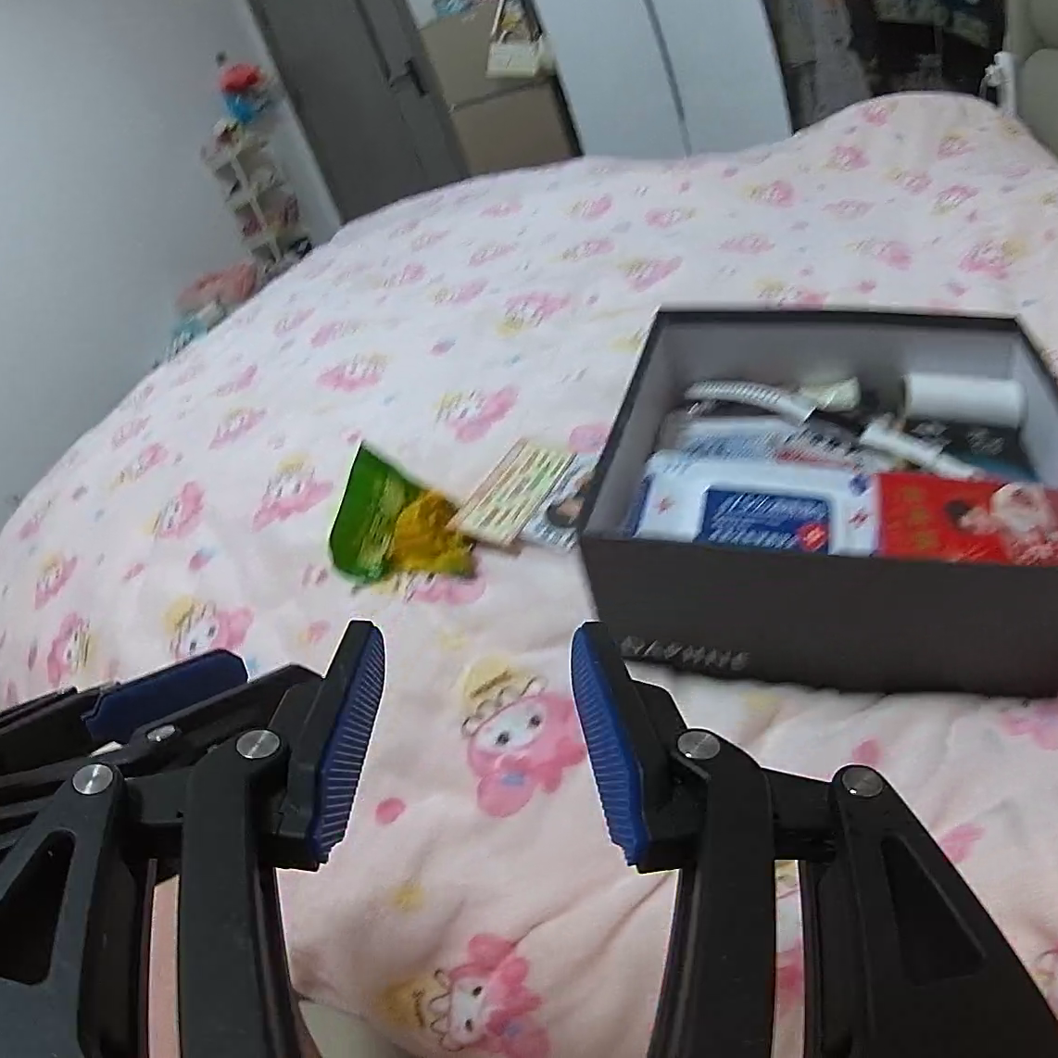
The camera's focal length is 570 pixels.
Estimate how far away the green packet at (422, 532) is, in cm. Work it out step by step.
Real size ≈ 10.9 cm
Edges: (339, 505), (471, 549)
Size in pixels = √((471 - 339)² + (549 - 505)²) = 139 px
Depth = focal length × real size / size in pixels = 570 × 10.9 / 139 = 44.7 cm
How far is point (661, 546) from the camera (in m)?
0.24
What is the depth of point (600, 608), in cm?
29.5
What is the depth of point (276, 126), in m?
2.48
